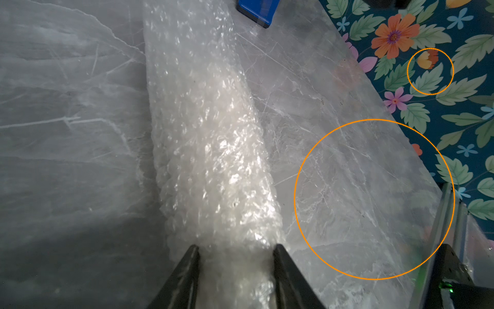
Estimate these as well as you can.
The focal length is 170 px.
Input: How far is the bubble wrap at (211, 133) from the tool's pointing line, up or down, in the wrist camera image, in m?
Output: Up 0.052 metres.
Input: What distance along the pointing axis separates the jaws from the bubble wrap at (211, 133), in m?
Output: About 0.035 metres.
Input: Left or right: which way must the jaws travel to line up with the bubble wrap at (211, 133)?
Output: Left.
